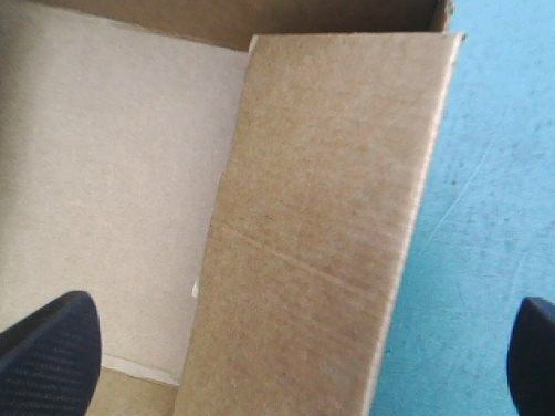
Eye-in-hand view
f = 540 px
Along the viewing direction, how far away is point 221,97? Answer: 11.2 inches
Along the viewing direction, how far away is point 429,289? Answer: 10.8 inches
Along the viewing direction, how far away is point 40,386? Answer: 3.9 inches
